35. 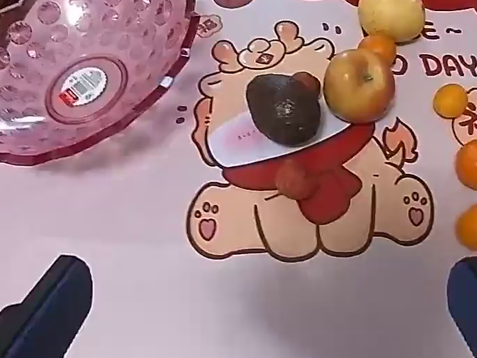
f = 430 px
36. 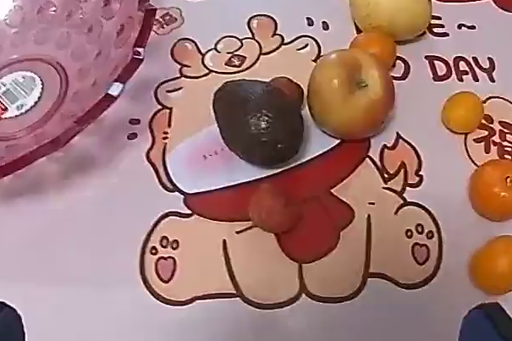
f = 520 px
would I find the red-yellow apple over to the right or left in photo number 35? right
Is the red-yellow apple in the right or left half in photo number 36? right
